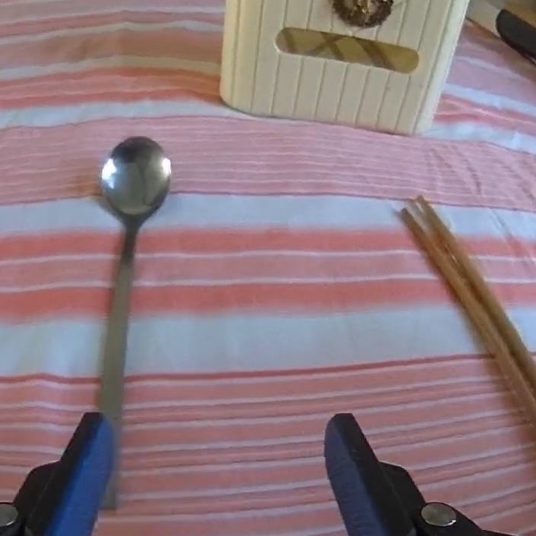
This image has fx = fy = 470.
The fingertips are 26 mm off the work surface.
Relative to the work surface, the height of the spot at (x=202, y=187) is 0 mm.
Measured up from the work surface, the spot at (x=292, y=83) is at 24 mm.
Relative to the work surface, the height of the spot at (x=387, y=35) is 70 mm.
